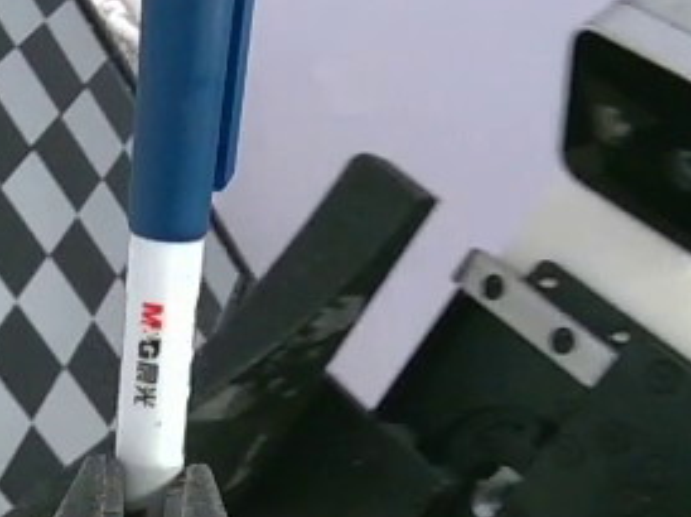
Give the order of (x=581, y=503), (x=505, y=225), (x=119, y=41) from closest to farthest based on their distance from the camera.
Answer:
(x=581, y=503) < (x=119, y=41) < (x=505, y=225)

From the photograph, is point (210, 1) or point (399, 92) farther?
point (399, 92)

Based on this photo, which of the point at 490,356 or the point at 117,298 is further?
the point at 117,298

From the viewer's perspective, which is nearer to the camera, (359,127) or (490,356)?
(490,356)

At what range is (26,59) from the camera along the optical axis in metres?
0.449

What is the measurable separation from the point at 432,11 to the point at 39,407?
1.211 feet

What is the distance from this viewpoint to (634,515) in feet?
0.651

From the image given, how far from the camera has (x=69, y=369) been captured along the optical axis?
40.0 cm

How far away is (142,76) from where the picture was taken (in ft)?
0.409

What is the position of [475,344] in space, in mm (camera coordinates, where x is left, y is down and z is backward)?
(-28, 19, -224)

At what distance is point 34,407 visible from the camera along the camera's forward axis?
1.218 ft

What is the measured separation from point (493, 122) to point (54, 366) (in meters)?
0.334

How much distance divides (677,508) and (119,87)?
0.397 metres

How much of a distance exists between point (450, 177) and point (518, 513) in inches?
17.39

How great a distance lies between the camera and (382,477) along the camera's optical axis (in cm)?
21.2

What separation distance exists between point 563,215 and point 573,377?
0.037 m

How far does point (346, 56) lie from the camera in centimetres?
64.7

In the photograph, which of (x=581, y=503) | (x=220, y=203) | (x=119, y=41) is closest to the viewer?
(x=581, y=503)

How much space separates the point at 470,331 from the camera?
22.5 cm

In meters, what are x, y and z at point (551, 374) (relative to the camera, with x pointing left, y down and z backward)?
(-0.043, 0.025, -0.215)

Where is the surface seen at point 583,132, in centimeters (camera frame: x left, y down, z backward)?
(-4.8, -2.5, -21.5)

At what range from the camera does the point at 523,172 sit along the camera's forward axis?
0.622m
